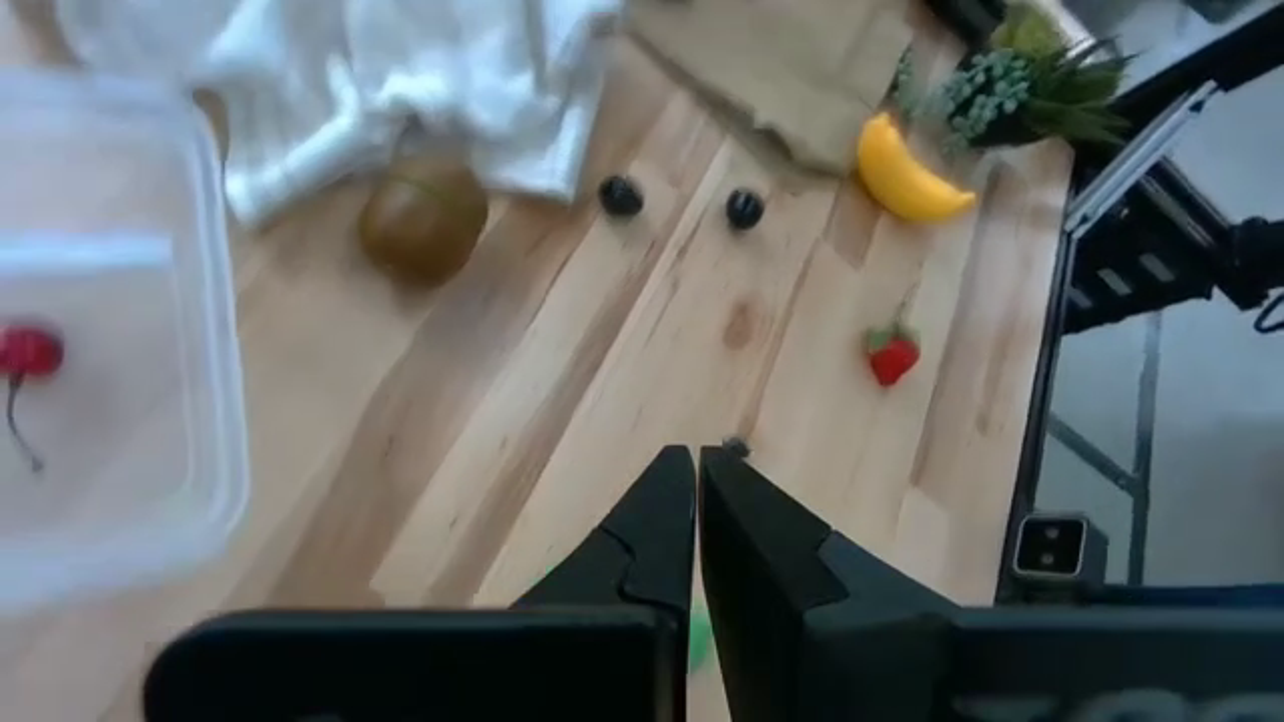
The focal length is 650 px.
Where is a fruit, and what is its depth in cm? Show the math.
Location: (915, 193)
Edges: (860, 137), (948, 217)
Size in pixels = √((948 - 860)² + (217 - 137)²) = 119 px
True size ≈ 9.0 cm
Distance = focal length · true size / size in pixels = 650 · 9.0 / 119 = 49.2 cm
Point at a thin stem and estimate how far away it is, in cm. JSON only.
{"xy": [37, 464], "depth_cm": 24.5}
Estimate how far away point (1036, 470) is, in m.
0.499
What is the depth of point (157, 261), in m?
0.278
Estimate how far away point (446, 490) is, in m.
0.307
